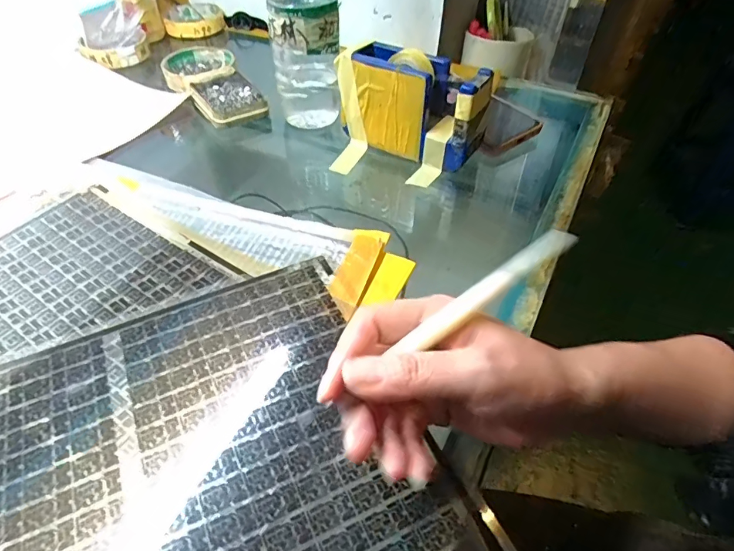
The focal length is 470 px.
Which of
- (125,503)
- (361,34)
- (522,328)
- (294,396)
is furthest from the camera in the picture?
(361,34)

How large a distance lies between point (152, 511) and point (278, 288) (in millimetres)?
147

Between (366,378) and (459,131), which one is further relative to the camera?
(459,131)

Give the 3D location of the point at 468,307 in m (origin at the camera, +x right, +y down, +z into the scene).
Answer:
(0.047, 0.015, 0.215)

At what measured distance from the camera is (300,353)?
281 millimetres

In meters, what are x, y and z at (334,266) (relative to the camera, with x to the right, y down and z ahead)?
(-0.023, -0.006, 0.334)

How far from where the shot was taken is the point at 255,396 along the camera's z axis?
0.261 metres

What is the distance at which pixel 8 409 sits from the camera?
25.6 centimetres

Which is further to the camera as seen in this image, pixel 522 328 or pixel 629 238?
pixel 629 238

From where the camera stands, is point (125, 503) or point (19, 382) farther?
point (19, 382)

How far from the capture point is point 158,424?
9.77 inches

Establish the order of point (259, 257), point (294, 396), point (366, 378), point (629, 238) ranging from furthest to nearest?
point (629, 238) → point (259, 257) → point (294, 396) → point (366, 378)

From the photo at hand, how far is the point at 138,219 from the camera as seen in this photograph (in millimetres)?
371

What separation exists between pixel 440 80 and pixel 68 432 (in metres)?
0.376

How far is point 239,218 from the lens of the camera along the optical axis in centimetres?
37.4

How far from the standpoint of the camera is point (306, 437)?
9.69 inches

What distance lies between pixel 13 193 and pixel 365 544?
39.7cm

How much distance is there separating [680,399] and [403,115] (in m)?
0.300

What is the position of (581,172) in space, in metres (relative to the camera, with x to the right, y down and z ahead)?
(0.205, -0.099, 0.445)

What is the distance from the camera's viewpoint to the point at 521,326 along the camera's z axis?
0.312m

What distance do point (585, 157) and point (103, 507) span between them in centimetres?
47.0

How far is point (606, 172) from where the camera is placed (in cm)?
49.0

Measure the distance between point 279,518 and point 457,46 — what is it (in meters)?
0.607
